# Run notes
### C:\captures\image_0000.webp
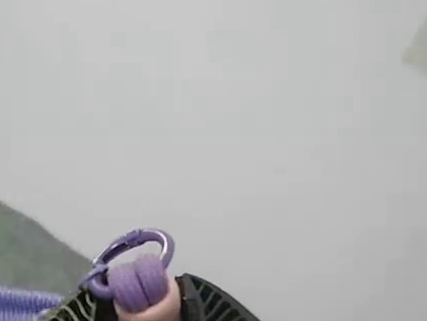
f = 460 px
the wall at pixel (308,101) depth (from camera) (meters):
0.437
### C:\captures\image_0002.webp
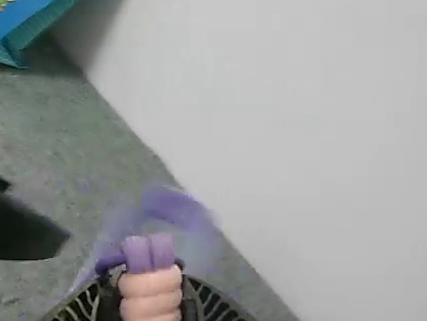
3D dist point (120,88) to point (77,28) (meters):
0.109
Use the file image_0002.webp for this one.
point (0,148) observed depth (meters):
0.481
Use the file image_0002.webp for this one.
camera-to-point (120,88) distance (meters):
0.629
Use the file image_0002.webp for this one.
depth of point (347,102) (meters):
0.479
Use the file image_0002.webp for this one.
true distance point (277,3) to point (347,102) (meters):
0.127
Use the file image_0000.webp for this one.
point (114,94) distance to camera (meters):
0.487
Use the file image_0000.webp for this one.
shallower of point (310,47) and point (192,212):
point (310,47)
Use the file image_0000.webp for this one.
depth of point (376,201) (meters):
0.441
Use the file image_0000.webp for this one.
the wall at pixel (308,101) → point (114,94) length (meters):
0.200
